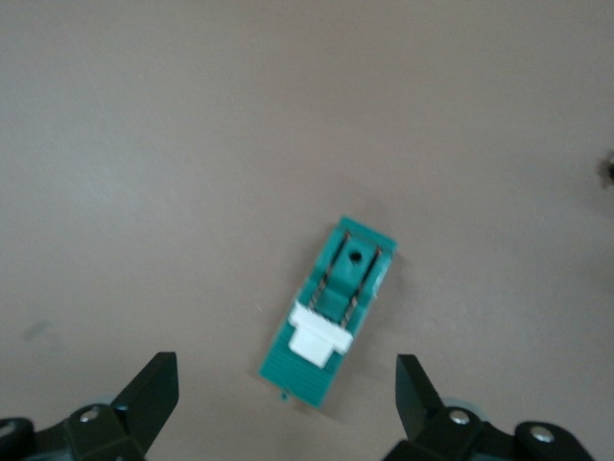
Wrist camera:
[request] The surface at x=366, y=66 from the surface at x=75, y=327, distance?
[reply] Approximately 12.1 inches.
[request] Guess how far the surface at x=493, y=198 is from the lens.
[reply] Approximately 11.2 inches.
[request] Relative to the camera, is the surface at x=75, y=327 nearer than the surface at x=372, y=59?
[reply] Yes.
[request] How far does the camera sit from the surface at x=192, y=351?
[reply] Approximately 10.1 inches.
